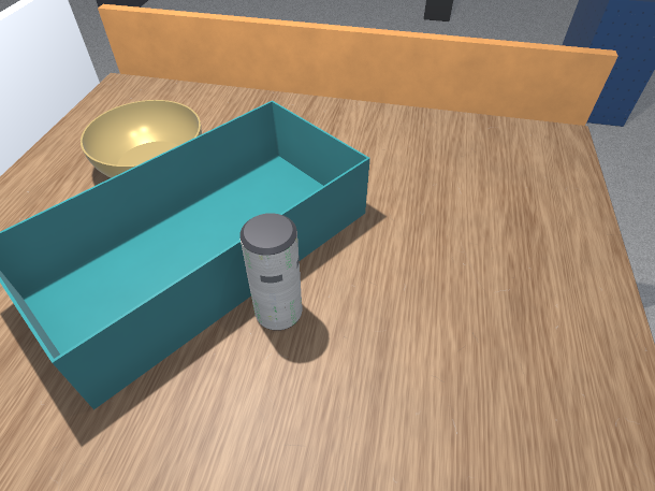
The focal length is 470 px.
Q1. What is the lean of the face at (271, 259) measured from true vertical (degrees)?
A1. 1

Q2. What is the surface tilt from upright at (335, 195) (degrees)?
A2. 0

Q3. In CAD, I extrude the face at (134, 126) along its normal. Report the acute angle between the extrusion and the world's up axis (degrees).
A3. 58

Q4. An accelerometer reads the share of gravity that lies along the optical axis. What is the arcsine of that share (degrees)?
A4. 48

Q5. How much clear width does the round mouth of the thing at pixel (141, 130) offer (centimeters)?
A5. 16

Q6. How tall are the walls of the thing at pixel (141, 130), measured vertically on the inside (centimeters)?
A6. 5

